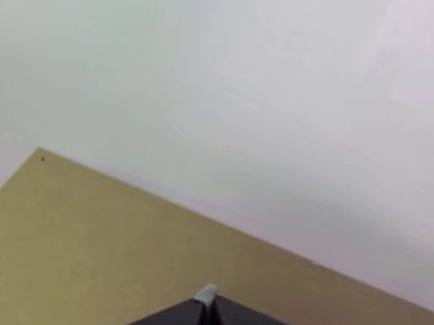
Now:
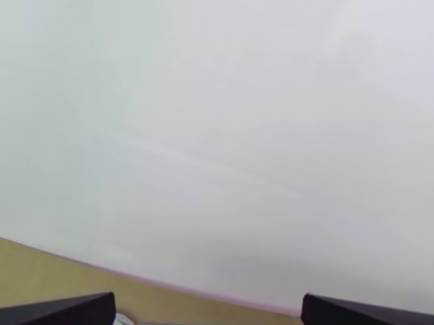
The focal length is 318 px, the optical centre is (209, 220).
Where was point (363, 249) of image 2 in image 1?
[405, 206]
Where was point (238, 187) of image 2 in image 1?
[301, 117]
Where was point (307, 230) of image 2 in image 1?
[358, 173]
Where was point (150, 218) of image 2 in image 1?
[213, 140]
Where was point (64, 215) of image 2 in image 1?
[125, 130]
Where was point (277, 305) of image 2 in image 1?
[319, 258]
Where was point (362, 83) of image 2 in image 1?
[411, 37]
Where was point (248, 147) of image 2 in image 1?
[315, 78]
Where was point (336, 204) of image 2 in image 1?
[386, 149]
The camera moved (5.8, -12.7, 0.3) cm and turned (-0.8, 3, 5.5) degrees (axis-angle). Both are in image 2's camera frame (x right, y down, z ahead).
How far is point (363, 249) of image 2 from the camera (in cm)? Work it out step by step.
In image 1: (405, 206)
Lens distortion: too large to triangulate
Depth by eye ≈ 55.0 cm
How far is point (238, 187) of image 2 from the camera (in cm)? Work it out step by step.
In image 1: (301, 117)
Lens distortion: too large to triangulate
Depth by eye ≈ 44.6 cm
